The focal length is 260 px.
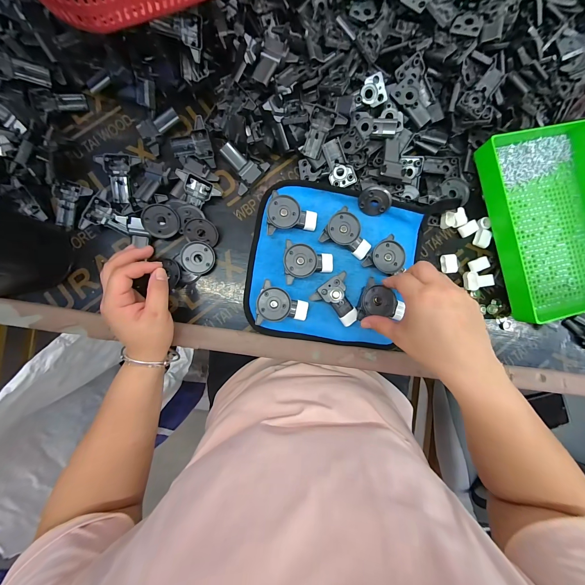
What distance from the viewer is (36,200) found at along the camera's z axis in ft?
1.064

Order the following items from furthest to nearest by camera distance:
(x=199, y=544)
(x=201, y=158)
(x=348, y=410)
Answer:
(x=201, y=158) → (x=348, y=410) → (x=199, y=544)

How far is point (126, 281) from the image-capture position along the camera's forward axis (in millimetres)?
272

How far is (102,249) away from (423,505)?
1.466ft

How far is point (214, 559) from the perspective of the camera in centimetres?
17.6

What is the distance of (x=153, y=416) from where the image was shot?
1.041ft

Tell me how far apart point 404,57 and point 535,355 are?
43.6 centimetres

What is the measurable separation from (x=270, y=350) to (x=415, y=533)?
21.7 cm

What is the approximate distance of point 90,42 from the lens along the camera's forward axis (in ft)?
1.032

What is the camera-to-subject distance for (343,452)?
23.5 centimetres

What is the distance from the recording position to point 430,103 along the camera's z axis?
33.7 centimetres

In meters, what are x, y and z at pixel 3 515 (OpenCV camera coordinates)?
(-0.375, 0.289, 0.332)

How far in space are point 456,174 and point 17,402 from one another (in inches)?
28.41

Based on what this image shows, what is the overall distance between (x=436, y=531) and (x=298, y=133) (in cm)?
41.2

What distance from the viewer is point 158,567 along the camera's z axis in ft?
0.570

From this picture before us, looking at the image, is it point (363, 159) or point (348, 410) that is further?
point (363, 159)

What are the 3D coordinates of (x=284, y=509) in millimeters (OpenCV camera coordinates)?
(-7, 168, 198)

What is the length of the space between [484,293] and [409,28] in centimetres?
35.6

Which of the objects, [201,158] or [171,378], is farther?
[171,378]

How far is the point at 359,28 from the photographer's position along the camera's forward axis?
1.039 feet

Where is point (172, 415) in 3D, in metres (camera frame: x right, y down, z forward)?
(-0.285, 0.291, 0.607)

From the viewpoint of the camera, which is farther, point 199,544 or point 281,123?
point 281,123

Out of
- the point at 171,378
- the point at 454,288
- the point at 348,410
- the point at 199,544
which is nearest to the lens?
the point at 199,544
